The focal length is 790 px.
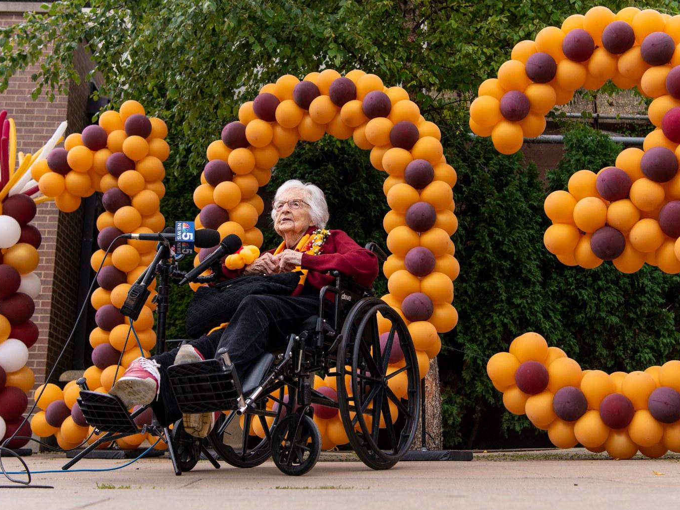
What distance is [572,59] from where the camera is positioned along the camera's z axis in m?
3.86

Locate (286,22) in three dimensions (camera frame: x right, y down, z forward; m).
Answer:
(-0.34, -1.49, 5.04)

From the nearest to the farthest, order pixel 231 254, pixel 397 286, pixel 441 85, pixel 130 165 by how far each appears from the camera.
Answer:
1. pixel 231 254
2. pixel 397 286
3. pixel 130 165
4. pixel 441 85

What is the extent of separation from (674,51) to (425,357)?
1.90 metres

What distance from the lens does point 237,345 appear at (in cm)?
255

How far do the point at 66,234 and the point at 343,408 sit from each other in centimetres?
407

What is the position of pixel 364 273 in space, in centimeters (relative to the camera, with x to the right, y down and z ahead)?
(9, 7, 301)

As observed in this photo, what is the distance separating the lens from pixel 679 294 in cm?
590

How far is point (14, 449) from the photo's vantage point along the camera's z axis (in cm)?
466

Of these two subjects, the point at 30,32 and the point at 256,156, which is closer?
the point at 256,156

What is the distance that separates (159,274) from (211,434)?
624 mm

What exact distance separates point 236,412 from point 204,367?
17 cm

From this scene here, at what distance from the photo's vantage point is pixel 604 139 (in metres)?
6.20

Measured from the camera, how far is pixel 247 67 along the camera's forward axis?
5.42 metres

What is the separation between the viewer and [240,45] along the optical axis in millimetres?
5261

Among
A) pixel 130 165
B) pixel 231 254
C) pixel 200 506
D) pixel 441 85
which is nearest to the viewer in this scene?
pixel 200 506

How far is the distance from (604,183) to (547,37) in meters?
0.80

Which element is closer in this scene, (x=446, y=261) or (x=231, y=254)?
(x=231, y=254)

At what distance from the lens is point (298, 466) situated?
2798 mm

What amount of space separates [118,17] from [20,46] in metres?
0.83

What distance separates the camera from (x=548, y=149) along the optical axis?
6.94m

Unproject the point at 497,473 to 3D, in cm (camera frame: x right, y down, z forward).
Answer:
(55, 77, 274)

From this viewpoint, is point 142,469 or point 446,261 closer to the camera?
point 142,469
